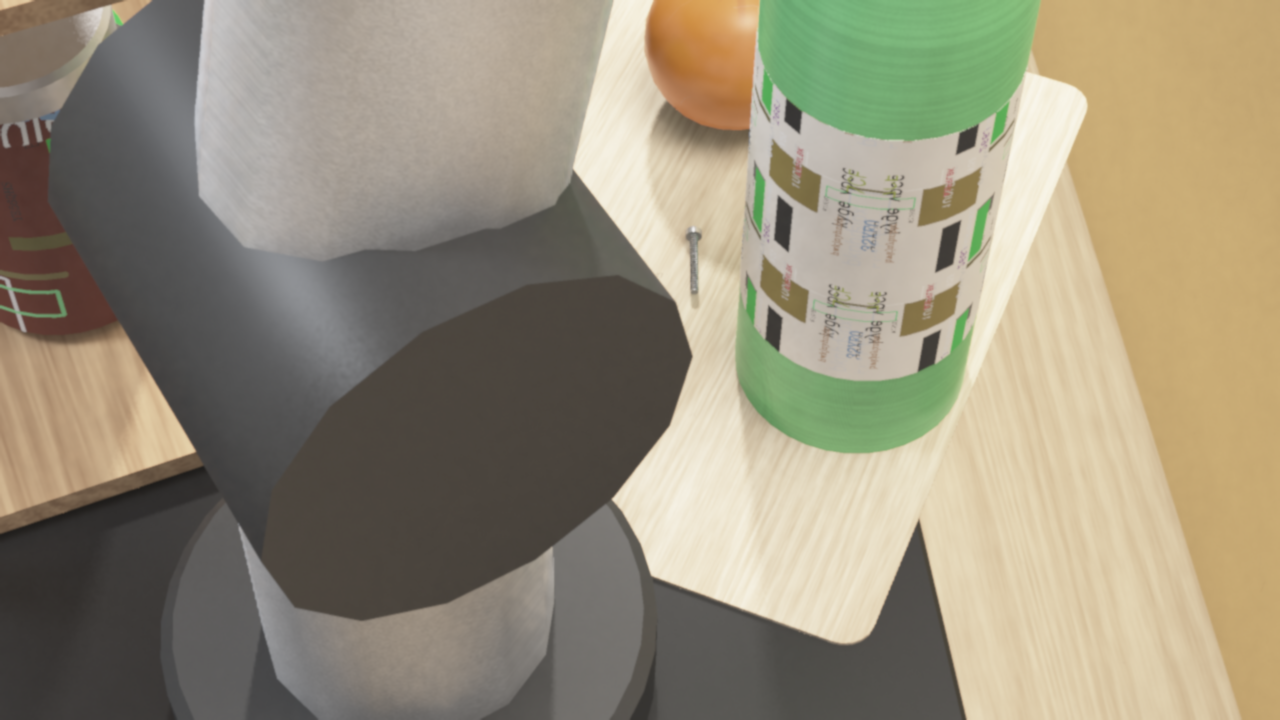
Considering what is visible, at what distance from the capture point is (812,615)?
28.40 inches

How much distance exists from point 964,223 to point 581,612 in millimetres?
157

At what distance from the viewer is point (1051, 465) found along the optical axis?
1.648 meters

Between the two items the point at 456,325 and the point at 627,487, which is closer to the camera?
the point at 456,325

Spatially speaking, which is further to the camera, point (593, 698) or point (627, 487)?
point (627, 487)

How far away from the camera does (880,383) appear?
72.7 cm

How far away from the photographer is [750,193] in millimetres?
701

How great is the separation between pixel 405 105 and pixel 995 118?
232 millimetres

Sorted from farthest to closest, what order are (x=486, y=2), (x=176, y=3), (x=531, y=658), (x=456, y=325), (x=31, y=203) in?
(x=31, y=203) > (x=531, y=658) > (x=176, y=3) > (x=456, y=325) > (x=486, y=2)

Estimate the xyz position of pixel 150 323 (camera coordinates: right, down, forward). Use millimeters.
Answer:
(-110, -8, 529)

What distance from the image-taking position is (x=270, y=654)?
67.1 cm

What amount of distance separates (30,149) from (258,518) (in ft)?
0.770

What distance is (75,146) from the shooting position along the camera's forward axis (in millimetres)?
545

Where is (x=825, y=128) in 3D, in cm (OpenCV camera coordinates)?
(5.0, -6.3, 64.1)

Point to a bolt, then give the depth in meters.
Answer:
(694, 238), 0.805 meters

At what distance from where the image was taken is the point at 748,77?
0.799 meters

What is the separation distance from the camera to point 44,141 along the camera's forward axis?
27.29 inches

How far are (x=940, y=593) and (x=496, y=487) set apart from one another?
3.541ft
